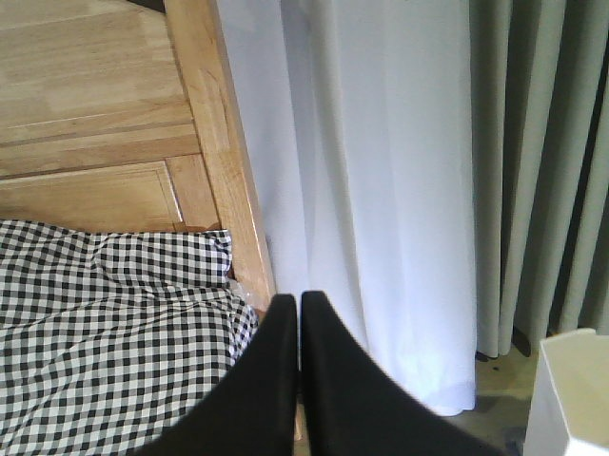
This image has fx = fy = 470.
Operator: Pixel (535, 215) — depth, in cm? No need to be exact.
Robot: 108 cm
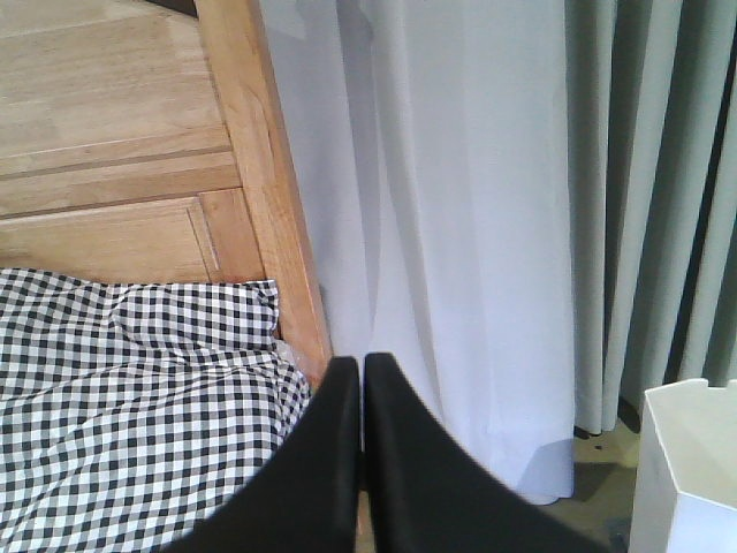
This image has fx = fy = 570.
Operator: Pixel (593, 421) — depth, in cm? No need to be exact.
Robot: 120 cm
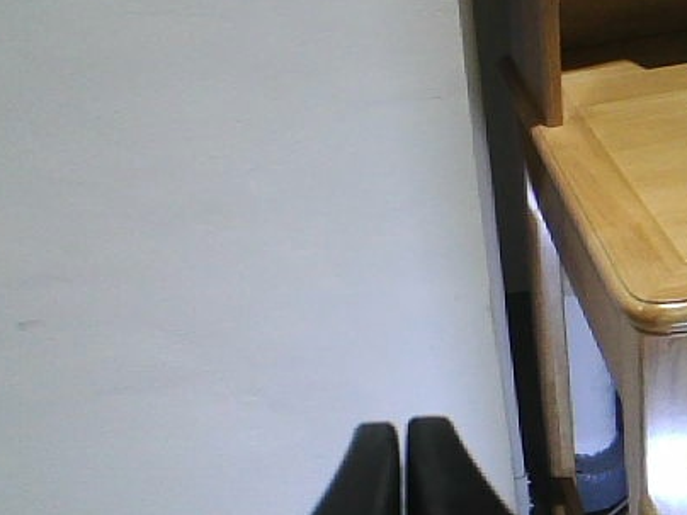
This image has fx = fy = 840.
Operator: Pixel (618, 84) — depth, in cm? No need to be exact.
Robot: 80 cm
